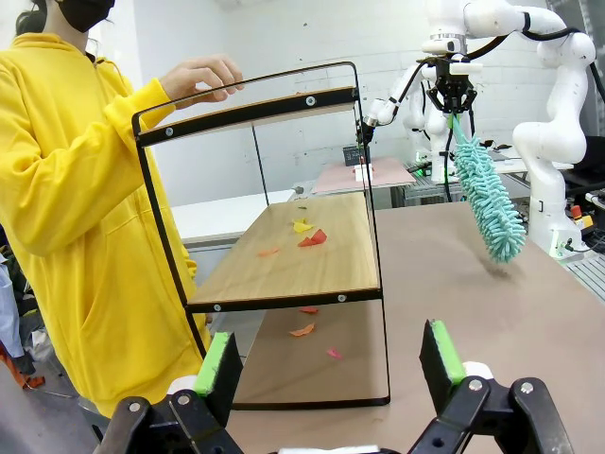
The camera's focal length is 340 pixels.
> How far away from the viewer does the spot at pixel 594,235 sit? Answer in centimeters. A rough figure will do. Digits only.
85
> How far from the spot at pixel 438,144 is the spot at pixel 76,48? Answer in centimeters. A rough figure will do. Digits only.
186
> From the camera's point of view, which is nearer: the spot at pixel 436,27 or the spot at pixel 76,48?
spot at pixel 76,48
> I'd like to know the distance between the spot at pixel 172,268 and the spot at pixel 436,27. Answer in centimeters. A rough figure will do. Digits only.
75
